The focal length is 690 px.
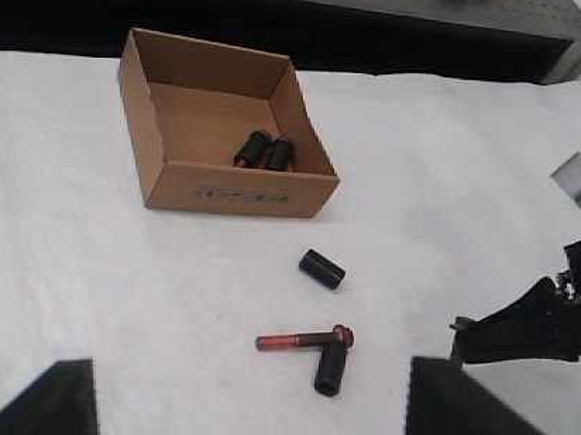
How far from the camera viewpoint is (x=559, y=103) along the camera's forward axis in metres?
0.95

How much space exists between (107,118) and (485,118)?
469mm

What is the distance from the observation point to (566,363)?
63.1 cm

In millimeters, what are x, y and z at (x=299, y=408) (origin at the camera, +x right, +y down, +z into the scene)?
(6, 134, 486)

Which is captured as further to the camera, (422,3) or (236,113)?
(422,3)

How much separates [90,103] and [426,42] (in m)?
0.44

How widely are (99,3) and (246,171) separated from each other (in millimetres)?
242

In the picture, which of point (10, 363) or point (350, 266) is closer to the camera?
point (10, 363)

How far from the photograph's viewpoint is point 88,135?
1.831 feet

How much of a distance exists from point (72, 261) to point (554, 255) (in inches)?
19.33

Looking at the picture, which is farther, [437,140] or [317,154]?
[437,140]

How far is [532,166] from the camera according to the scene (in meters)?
0.82

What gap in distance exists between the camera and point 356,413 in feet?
1.66

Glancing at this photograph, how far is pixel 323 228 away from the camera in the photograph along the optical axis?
0.61 meters

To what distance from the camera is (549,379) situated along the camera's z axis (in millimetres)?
609

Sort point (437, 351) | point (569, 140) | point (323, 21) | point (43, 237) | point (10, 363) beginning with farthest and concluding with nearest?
point (569, 140)
point (323, 21)
point (437, 351)
point (43, 237)
point (10, 363)

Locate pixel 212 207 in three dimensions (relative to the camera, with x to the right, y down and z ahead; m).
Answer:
(-0.063, -0.008, 0.558)

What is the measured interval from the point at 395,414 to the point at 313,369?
69 mm

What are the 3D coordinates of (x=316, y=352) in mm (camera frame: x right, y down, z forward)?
(19, 102, 523)

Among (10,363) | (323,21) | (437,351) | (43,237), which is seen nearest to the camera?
(10,363)

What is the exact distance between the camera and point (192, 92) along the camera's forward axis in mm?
649

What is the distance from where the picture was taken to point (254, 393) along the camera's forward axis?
47.8cm

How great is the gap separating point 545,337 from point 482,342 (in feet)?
0.15
